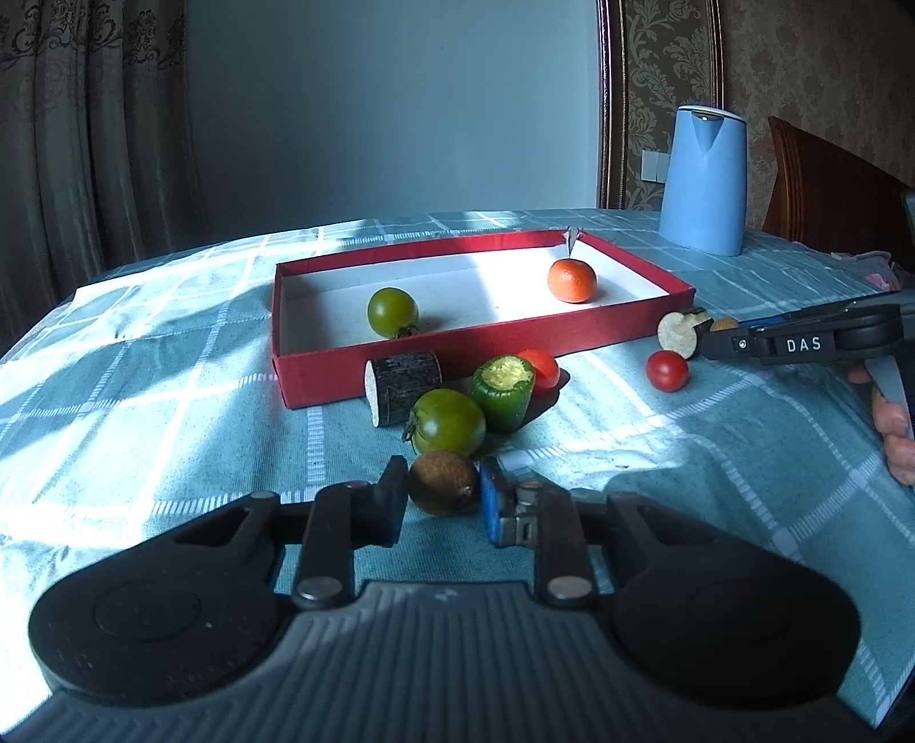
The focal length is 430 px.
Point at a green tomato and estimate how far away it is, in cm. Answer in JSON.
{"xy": [392, 308], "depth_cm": 28.1}
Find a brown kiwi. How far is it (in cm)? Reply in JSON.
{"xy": [443, 483], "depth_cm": 14.4}
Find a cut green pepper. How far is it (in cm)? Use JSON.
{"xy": [503, 383], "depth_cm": 20.7}
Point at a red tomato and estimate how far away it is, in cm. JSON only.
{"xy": [665, 370], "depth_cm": 23.4}
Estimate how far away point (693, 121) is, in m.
0.484
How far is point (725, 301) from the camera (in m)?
0.368
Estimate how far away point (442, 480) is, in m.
0.144
